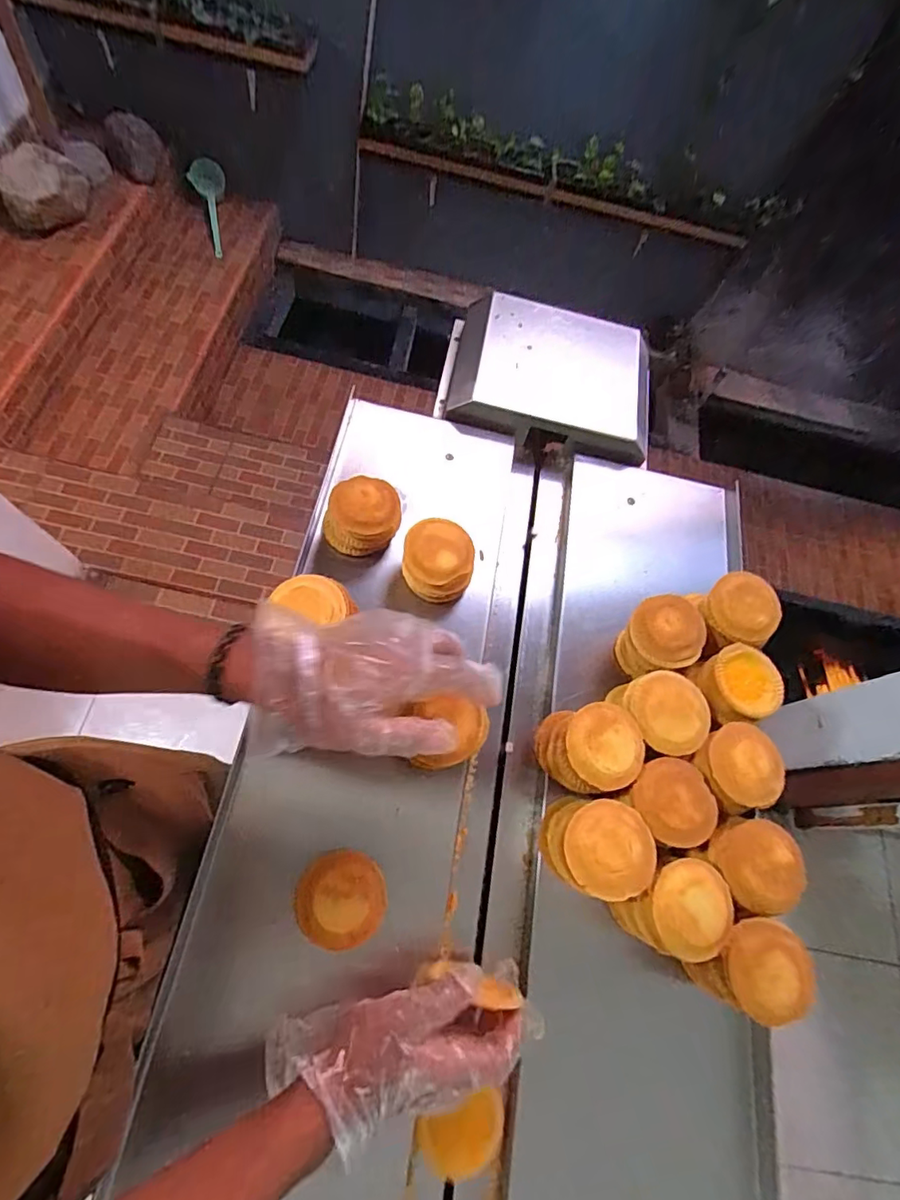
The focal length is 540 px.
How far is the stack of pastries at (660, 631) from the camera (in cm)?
55.4
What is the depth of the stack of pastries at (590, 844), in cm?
45.7
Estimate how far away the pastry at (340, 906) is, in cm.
45.1
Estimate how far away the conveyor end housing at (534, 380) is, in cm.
73.1
